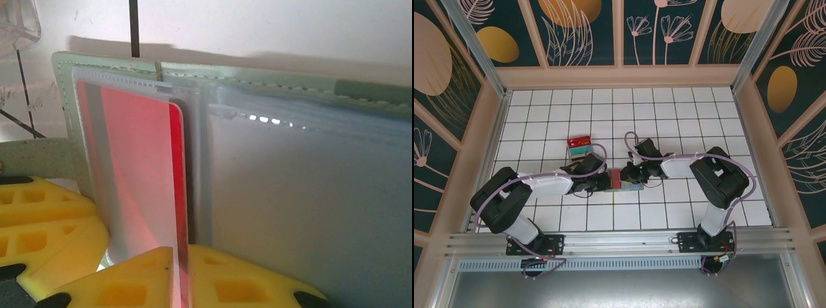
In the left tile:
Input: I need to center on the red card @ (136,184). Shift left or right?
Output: Looks like left.
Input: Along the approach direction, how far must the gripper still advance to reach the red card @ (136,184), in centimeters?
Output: The red card @ (136,184) is 2 cm ahead.
